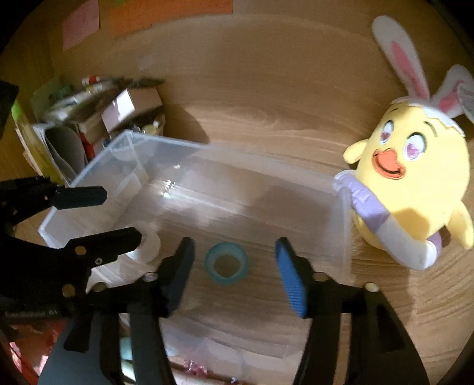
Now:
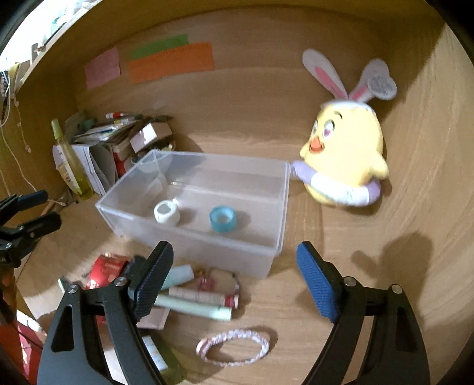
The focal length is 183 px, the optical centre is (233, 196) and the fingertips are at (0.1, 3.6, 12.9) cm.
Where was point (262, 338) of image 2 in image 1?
out of view
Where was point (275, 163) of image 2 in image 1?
[323, 182]
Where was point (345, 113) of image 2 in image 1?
[439, 130]
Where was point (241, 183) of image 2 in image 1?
[259, 195]
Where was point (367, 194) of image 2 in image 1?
[435, 256]
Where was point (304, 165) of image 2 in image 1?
[366, 192]
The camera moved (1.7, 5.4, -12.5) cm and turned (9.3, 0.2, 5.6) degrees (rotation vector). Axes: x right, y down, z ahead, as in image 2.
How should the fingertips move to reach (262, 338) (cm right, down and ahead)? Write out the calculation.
Match in image 1: out of view, so can't triangulate
Depth ≈ 14.2 cm
Right of the camera ≈ 2.9 cm
Down from the camera ≈ 14.4 cm
From the fingertips = (right, down, depth) − fingertips = (2.9, 14.4, 14.2) − (0.1, 3.6, 12.9) = (2.8, 10.8, 1.3) cm
Between the fingers? no
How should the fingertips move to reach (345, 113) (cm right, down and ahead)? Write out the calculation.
Match in image 1: (439, 130)
Lens distortion: too large to triangulate
Depth ≈ 20.5 cm
Right of the camera ≈ 15.9 cm
Down from the camera ≈ -11.8 cm
From the fingertips = (right, down, depth) − fingertips = (15.9, -11.8, 20.5) − (0.1, 3.6, 12.9) = (15.8, -15.4, 7.6) cm
Between the fingers? no
